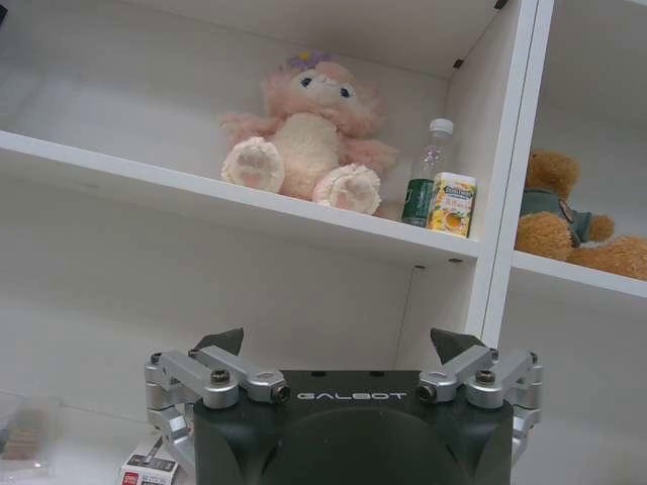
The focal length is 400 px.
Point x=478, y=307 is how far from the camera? 41.8 centimeters
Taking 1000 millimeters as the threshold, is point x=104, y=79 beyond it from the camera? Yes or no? no
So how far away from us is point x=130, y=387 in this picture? 61.3 centimeters
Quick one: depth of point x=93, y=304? 62.3 centimeters
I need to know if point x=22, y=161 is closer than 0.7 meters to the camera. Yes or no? yes
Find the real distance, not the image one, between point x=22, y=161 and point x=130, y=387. 36.0 centimeters
